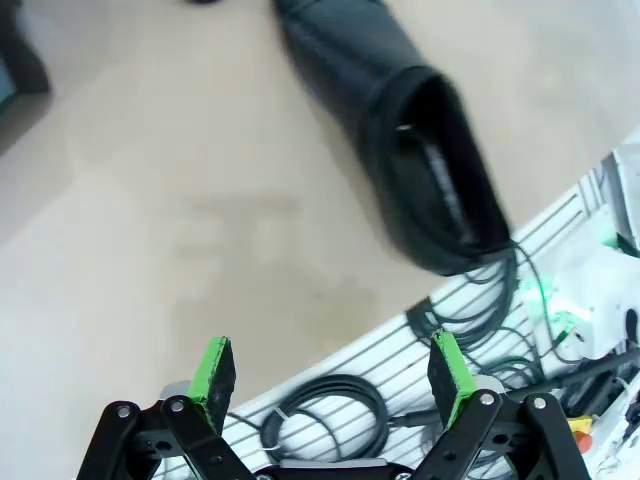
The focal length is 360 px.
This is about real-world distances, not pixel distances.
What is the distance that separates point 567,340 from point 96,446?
598mm

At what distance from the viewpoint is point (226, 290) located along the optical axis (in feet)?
0.882

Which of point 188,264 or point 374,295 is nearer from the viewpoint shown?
point 188,264

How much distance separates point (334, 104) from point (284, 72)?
0.217 feet

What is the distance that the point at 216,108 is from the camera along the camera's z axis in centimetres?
24.8

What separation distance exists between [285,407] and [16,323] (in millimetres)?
334

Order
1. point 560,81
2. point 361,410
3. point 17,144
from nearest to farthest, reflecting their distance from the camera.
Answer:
point 17,144, point 560,81, point 361,410

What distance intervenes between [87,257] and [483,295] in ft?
1.537

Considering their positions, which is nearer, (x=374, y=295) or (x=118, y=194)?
(x=118, y=194)

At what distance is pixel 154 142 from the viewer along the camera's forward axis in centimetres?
24.5

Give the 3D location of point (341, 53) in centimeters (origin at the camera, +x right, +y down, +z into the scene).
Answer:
(1.3, -11.4, 19.7)

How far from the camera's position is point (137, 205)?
0.818 feet

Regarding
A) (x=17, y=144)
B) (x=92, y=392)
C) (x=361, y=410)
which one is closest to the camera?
(x=17, y=144)

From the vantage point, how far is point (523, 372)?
49.1 cm

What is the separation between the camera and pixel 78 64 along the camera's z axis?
223 millimetres

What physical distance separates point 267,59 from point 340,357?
14.05 inches

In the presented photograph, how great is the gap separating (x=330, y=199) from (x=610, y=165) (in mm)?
550

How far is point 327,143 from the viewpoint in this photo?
0.864 feet

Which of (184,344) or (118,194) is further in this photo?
(184,344)

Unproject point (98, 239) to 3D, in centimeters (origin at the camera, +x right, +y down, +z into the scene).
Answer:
(-17.4, -0.3, 24.8)

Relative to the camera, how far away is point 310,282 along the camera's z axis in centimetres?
27.7

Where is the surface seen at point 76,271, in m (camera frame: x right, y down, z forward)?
(-0.198, 0.023, 0.248)

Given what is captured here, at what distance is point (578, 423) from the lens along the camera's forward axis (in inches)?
18.27
